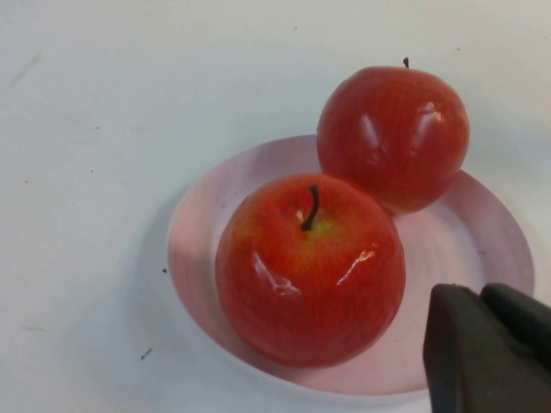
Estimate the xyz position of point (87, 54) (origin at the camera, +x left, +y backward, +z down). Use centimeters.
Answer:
(16.5, -46.8, -14.2)

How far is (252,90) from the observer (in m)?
0.421

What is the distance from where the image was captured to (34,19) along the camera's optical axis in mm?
523

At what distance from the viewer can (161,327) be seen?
0.827ft

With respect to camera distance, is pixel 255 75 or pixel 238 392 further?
pixel 255 75

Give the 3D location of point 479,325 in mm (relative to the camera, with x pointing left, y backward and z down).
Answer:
(-36, -91, 19)

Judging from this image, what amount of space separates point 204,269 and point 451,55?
1.043ft

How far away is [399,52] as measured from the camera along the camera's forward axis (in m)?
0.466

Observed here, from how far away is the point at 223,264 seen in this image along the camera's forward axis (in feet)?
0.685

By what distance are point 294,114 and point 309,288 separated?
230 mm

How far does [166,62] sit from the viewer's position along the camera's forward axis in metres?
0.457

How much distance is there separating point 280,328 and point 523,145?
0.253m

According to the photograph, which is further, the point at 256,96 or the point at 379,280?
the point at 256,96

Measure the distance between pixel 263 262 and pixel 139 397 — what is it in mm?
88

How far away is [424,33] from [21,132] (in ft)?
1.190

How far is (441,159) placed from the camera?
25.3cm

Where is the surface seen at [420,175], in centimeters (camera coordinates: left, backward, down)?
(-7.2, -25.4, -1.8)

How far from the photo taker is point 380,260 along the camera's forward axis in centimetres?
19.6

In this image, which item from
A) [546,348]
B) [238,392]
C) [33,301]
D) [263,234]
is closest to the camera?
[546,348]

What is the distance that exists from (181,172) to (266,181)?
0.059 meters

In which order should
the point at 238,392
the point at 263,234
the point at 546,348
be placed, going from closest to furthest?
the point at 546,348 < the point at 263,234 < the point at 238,392

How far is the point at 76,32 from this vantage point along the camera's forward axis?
500 millimetres

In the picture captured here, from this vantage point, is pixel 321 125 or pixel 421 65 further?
pixel 421 65
